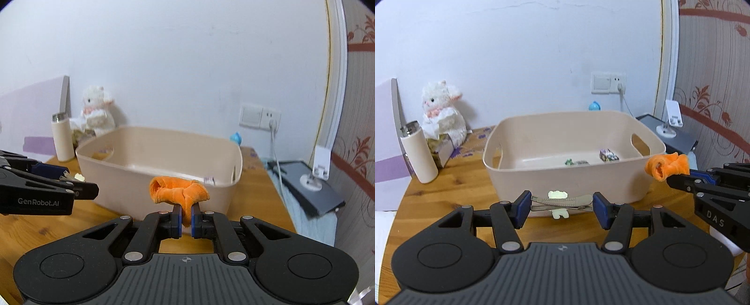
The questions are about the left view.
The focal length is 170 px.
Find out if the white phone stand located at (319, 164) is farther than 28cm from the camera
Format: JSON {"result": true}
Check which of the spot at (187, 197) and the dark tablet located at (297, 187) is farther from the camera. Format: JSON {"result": "dark tablet located at (297, 187)"}
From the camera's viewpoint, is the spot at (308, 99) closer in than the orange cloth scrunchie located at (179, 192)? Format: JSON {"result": false}
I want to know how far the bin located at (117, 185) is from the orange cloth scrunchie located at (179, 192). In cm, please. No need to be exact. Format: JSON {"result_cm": 17}
